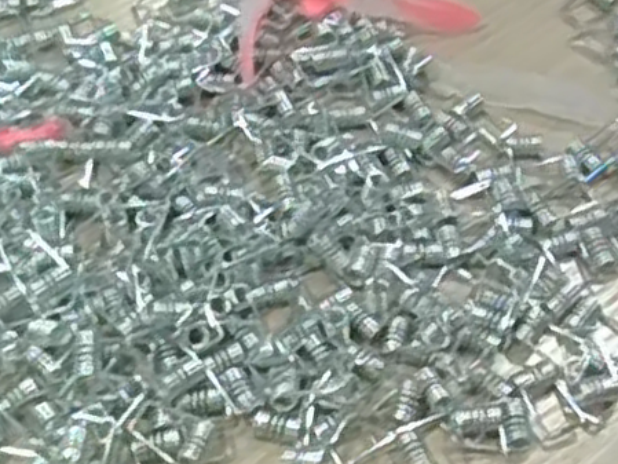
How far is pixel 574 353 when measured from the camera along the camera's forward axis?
27.8cm

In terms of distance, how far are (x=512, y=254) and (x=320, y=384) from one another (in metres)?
0.075

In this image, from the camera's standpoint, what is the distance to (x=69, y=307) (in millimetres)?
289

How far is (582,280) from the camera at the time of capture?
11.63 inches

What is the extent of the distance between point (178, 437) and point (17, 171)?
112mm

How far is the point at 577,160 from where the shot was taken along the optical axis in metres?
0.322

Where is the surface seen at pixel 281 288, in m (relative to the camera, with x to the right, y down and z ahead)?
(-0.008, 0.018, 0.295)

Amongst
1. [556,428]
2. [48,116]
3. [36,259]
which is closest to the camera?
[556,428]

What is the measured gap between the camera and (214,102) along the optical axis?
1.113 feet

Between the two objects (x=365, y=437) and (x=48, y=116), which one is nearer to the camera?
(x=365, y=437)

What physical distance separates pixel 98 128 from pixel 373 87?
3.90 inches

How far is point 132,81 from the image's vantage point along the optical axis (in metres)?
0.345

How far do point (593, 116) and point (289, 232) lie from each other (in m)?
0.121

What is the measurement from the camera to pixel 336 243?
0.982 ft

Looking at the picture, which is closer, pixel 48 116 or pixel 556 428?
pixel 556 428

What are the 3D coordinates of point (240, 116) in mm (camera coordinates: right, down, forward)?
(-24, -41, 336)

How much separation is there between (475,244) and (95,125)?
13.8cm

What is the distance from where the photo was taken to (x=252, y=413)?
27.1cm

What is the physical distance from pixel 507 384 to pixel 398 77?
0.125m

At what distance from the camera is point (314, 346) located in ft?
0.921

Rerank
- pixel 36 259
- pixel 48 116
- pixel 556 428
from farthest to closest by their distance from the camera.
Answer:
pixel 48 116, pixel 36 259, pixel 556 428

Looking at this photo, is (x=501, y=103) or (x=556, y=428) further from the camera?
(x=501, y=103)

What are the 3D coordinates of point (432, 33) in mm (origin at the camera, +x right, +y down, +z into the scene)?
(48, -76, 362)
